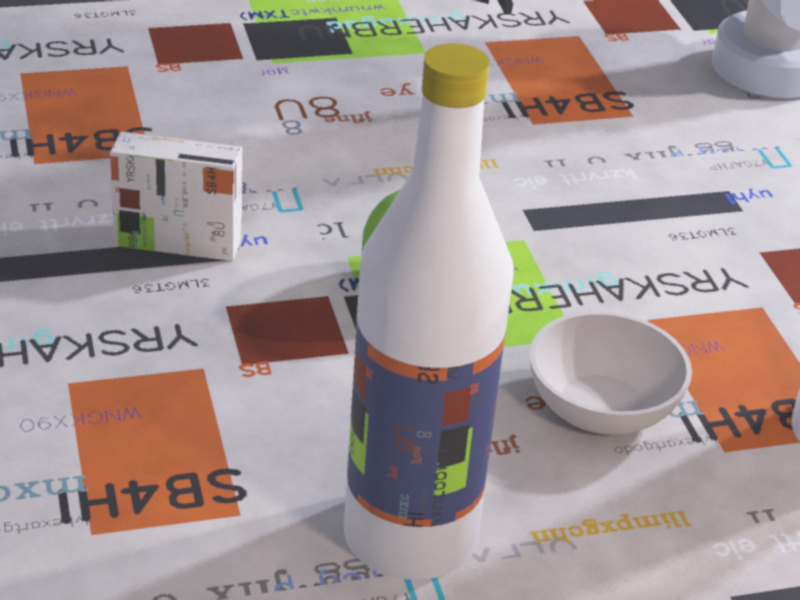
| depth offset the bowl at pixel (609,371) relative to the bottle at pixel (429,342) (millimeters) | 244 |
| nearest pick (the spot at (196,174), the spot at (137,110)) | spot at (196,174) |
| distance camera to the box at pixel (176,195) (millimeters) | 1122 |
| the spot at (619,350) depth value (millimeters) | 1074 |
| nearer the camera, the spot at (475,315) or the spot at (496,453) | spot at (475,315) |
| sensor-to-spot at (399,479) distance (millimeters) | 885 |
